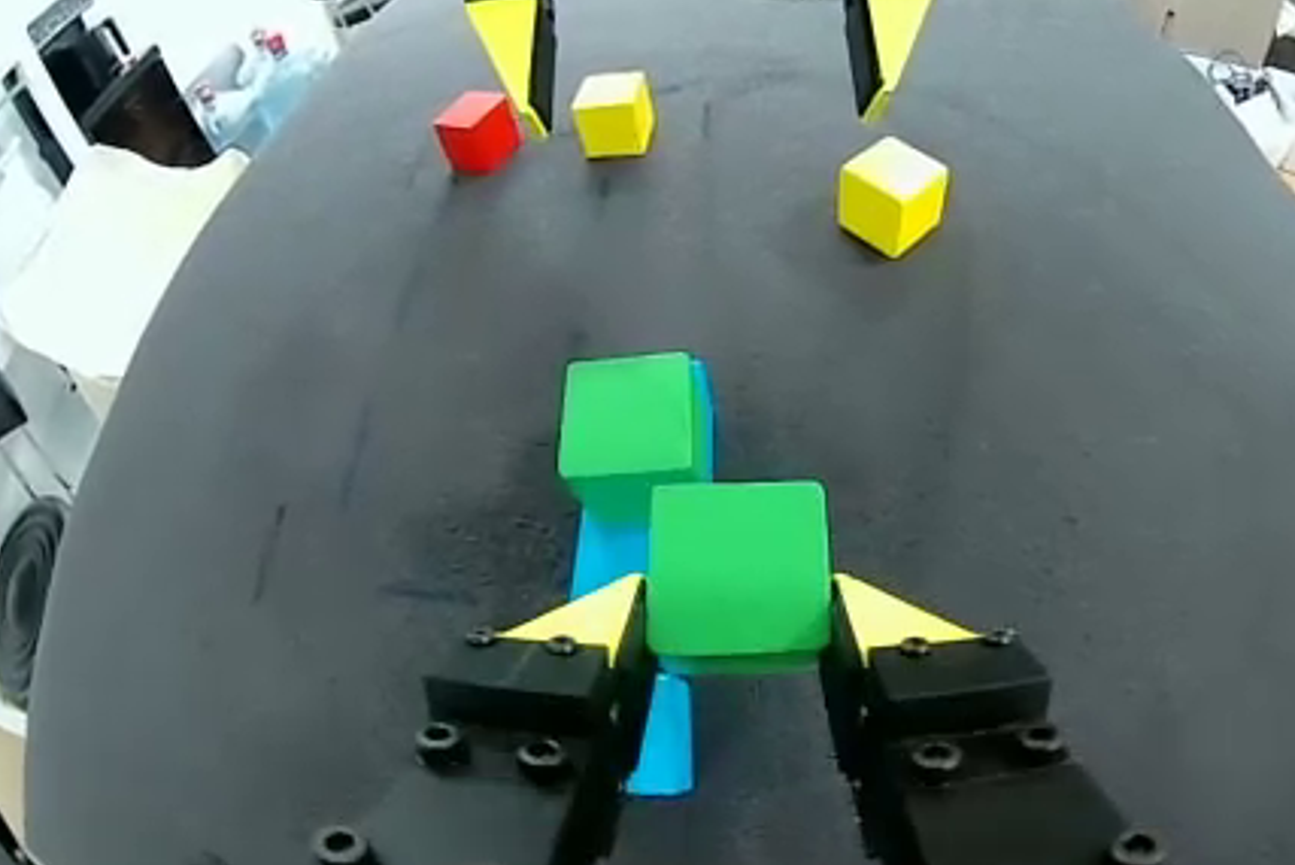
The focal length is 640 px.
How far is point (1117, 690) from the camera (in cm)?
14.2
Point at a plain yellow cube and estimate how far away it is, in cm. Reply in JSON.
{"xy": [890, 195], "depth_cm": 22.6}
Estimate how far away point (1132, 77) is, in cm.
33.2
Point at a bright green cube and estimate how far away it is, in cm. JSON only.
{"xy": [738, 566], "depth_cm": 10.4}
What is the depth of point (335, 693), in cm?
15.5
